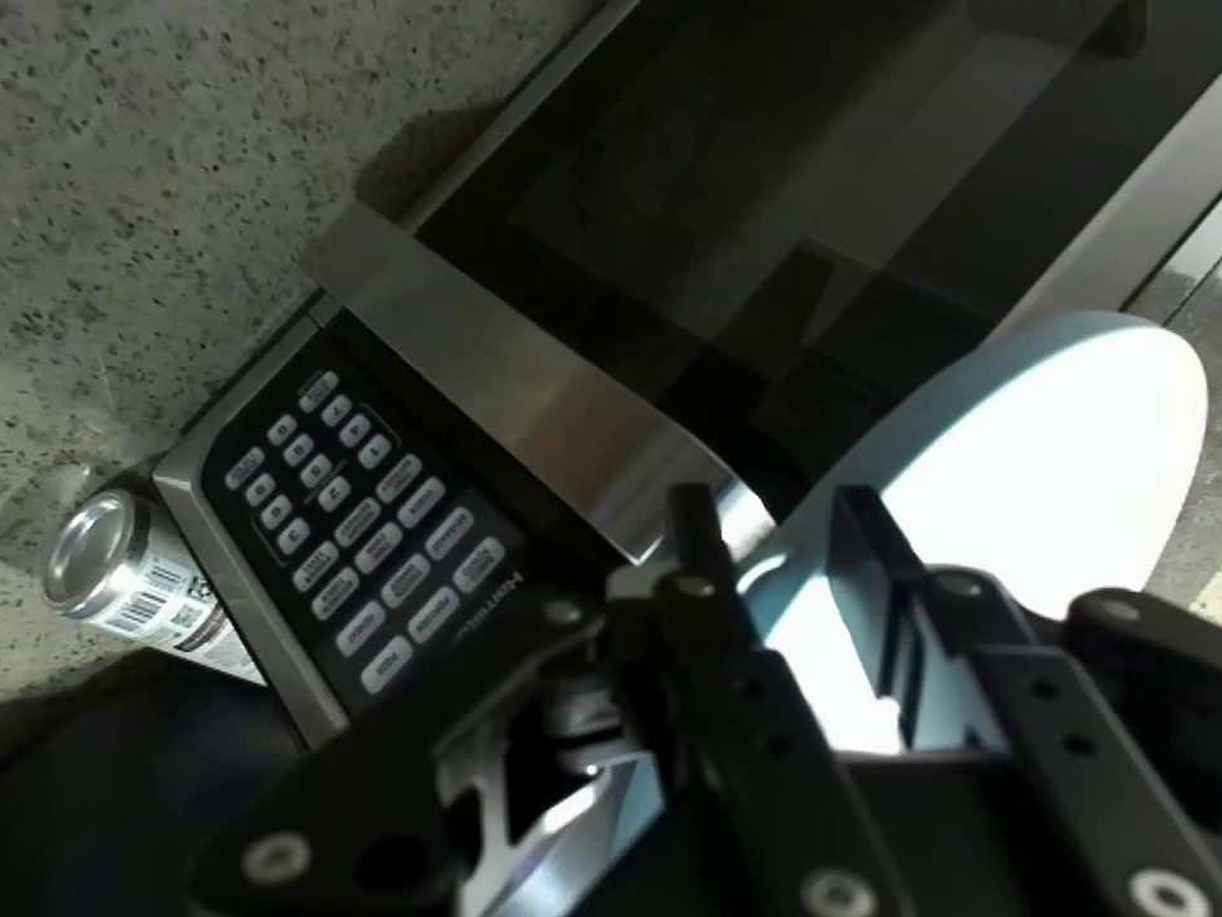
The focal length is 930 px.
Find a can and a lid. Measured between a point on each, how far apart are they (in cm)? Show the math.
Can: pixel (122, 581), depth ≈ 35.4 cm
Lid: pixel (99, 530), depth ≈ 36.6 cm
Gap across the image ≈ 2.4 cm
Depth gap = 36.6 − 35.4 = 1.2 cm
Distance = √(gap across the image² + depth gap²) = √(2.4² + 1.2²) = 2.7 cm
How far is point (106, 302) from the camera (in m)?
0.349
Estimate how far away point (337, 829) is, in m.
0.085
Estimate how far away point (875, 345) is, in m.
0.249
